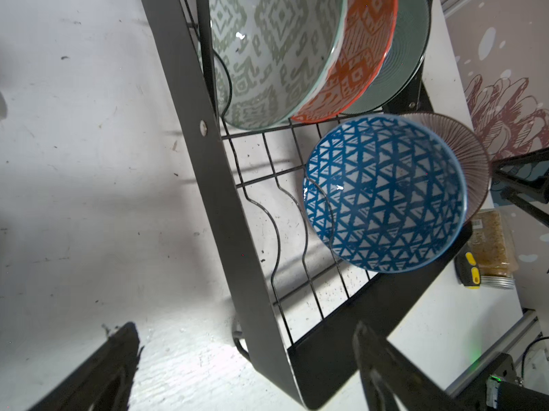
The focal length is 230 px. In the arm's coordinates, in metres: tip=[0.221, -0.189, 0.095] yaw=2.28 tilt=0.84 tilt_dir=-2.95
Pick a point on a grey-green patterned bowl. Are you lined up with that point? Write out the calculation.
Grey-green patterned bowl: at (277, 41)
Going straight down, the gripper lands at: (185, 302)
Error right in the picture ≈ 0.043 m
Error up in the picture ≈ 0.178 m
Picture right, in the arm's axes = (cos(yaw), sin(yaw)) = (cos(2.28), sin(2.28)) = (-0.651, 0.759)
Picture up, in the arm's axes = (-sin(yaw), cos(yaw)) = (-0.759, -0.651)
Move = error right * picture right + error up * picture up = 0.043 * (-0.651, 0.759) + 0.178 * (-0.759, -0.651) = (-0.163, -0.083) m
Target = tip + move = (0.221, -0.189) + (-0.163, -0.083) = (0.058, -0.272) m
Length of the move = sqrt((-0.163)^2 + (-0.083)^2) = 0.183 m
Lined up (within 0.02 m)? 0.183 >= 0.02, so no
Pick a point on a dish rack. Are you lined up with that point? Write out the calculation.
Dish rack: at (300, 307)
Going straight down, the gripper lands at: (185, 302)
Error right in the picture ≈ 0.104 m
Error up in the picture ≈ -0.012 m
Picture right, in the arm's axes = (cos(yaw), sin(yaw)) = (cos(2.28), sin(2.28)) = (-0.651, 0.759)
Picture up, in the arm's axes = (-sin(yaw), cos(yaw)) = (-0.759, -0.651)
Move = error right * picture right + error up * picture up = 0.104 * (-0.651, 0.759) + (-0.012) * (-0.759, -0.651) = (-0.059, 0.087) m
Target = tip + move = (0.221, -0.189) + (-0.059, 0.087) = (0.162, -0.102) m
Length of the move = sqrt((-0.059)^2 + 0.087^2) = 0.105 m
Lined up (within 0.02 m)? 0.105 >= 0.02, so no
